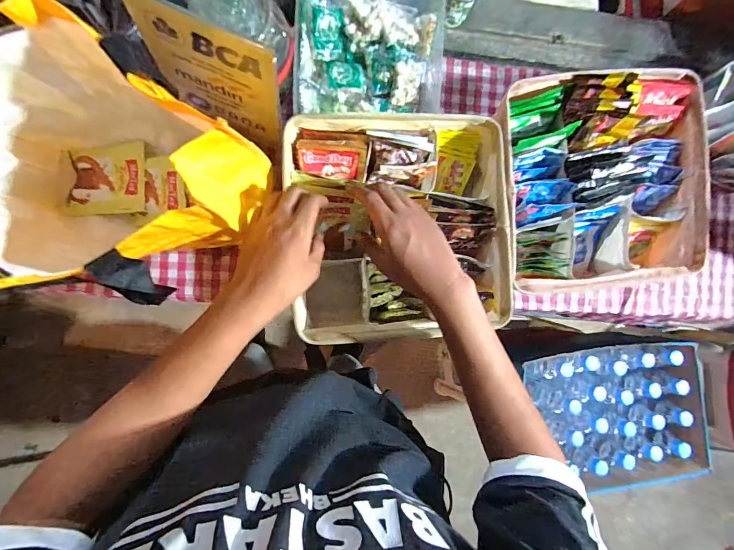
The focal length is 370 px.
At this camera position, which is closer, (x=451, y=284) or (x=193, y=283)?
(x=451, y=284)

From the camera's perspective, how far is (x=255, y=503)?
0.231 meters

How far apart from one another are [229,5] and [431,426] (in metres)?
1.317

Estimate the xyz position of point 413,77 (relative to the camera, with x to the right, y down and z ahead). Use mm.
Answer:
(67, -287, 532)

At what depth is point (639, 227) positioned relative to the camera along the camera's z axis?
1.730 feet

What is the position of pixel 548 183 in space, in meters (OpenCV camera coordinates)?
(0.245, -0.123, 0.495)

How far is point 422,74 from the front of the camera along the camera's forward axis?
1.744 ft

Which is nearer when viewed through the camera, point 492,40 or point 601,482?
point 492,40

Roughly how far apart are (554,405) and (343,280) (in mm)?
610

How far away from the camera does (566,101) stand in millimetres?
488

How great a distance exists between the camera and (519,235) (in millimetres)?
513

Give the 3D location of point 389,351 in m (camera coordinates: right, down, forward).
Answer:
(0.089, 0.306, 1.455)

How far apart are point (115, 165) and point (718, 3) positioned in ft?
3.179

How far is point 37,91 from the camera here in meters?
0.363

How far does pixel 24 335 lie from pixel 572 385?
1.671 metres

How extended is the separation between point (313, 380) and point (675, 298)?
1.997ft

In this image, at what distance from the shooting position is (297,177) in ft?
1.482

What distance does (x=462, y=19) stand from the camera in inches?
21.00

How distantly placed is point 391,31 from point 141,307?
52.75 inches

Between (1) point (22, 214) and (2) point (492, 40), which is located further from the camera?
(2) point (492, 40)

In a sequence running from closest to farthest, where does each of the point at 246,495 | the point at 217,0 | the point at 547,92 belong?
1. the point at 246,495
2. the point at 217,0
3. the point at 547,92

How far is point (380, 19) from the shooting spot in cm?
49.3

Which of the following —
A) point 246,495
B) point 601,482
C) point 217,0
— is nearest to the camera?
point 246,495
